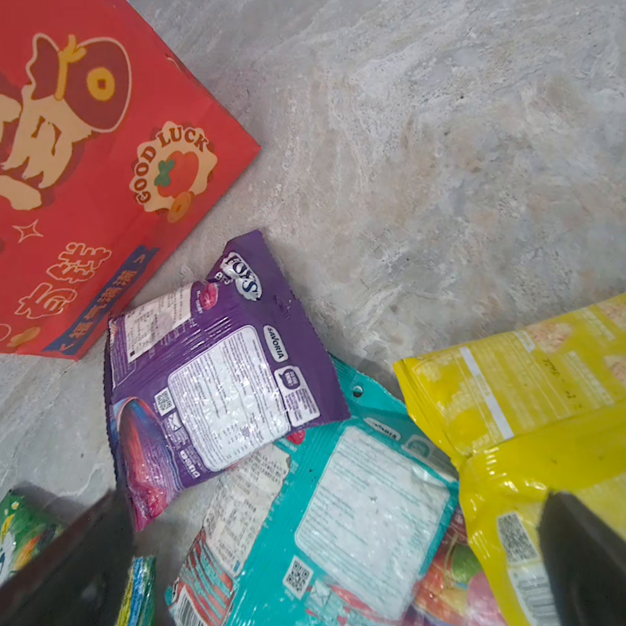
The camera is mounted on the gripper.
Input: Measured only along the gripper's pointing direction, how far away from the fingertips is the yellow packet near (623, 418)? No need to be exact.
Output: 6 cm or so.
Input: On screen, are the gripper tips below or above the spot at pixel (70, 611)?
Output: The gripper tips appear above the spot at pixel (70, 611) in the image.
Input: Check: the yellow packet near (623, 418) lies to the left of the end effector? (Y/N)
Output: N
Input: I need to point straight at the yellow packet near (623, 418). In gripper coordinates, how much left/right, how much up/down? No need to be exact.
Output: It's 11 cm to the right and 3 cm down.
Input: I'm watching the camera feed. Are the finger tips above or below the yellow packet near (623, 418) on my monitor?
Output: In the photo, the finger tips are below the yellow packet near (623, 418).
